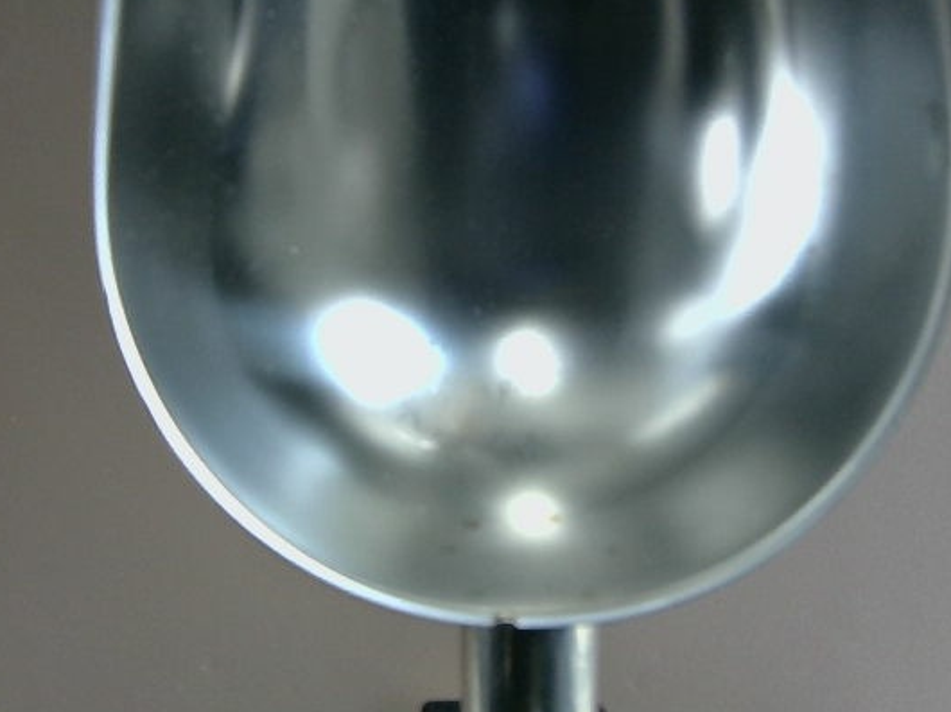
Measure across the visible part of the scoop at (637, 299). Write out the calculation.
Real span: about 10.4 cm
Opposite edges: (106, 299), (948, 299)
Span in the image = 948 - 106 = 842 px
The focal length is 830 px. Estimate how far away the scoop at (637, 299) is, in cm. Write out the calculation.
Depth = focal length * real span / span in the image = 830 * 10.4 / 842 = 10.3 cm
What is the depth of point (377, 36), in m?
0.101
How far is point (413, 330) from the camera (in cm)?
10.0
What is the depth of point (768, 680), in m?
0.365
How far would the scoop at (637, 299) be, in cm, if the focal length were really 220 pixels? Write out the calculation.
Depth = focal length * real span / span in the image = 220 * 10.4 / 842 = 2.7 cm
